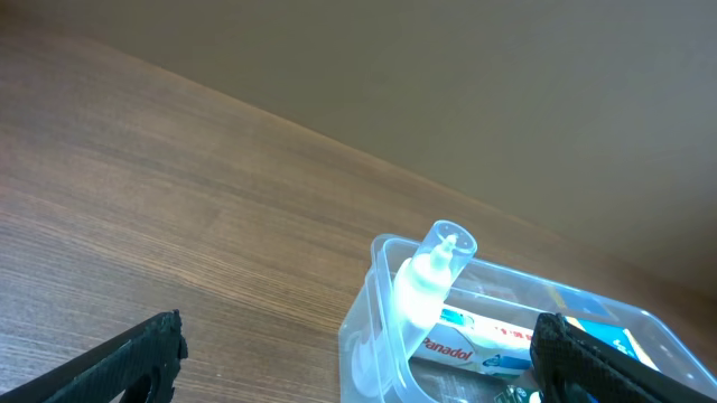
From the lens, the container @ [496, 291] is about 33.5 centimeters away.
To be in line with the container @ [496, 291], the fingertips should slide 12.8 centimeters to the right.
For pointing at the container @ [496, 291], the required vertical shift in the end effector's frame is down.
